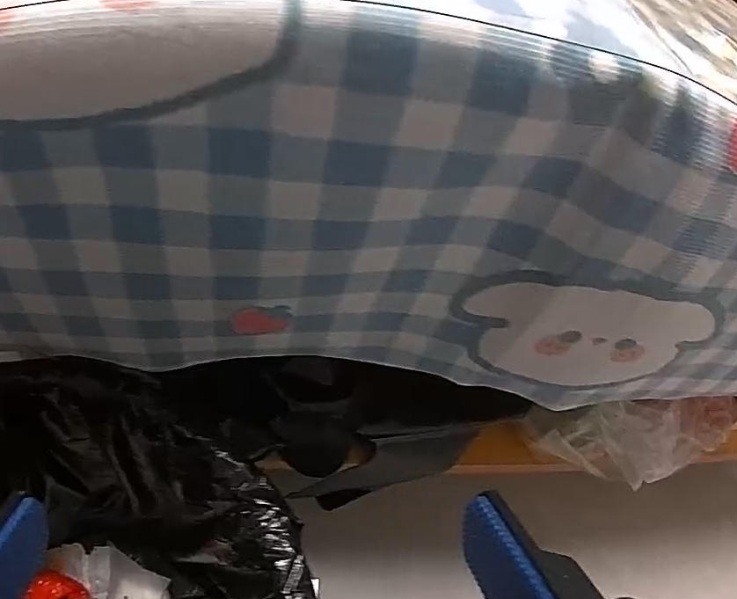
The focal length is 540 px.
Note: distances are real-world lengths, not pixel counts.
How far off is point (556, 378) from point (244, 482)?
15.2cm

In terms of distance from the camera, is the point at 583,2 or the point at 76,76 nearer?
the point at 76,76

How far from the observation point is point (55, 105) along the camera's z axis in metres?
0.109

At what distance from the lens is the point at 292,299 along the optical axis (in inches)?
7.41

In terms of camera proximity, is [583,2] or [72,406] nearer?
[583,2]

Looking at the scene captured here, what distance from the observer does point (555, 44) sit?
4.55 inches

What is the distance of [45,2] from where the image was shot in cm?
9.4

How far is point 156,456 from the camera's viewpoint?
26.0cm

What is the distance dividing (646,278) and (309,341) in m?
0.134

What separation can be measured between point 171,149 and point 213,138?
1.1 centimetres

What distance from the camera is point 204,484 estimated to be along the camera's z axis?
245 mm

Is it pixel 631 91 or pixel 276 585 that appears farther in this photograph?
pixel 276 585

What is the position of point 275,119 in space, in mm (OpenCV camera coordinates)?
(-20, -43, 122)

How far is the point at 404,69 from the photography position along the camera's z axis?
0.114 metres

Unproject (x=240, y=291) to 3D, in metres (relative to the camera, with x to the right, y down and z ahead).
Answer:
(-0.043, -0.003, 0.179)

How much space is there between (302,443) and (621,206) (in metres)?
0.247

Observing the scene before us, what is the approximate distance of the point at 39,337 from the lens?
192 millimetres

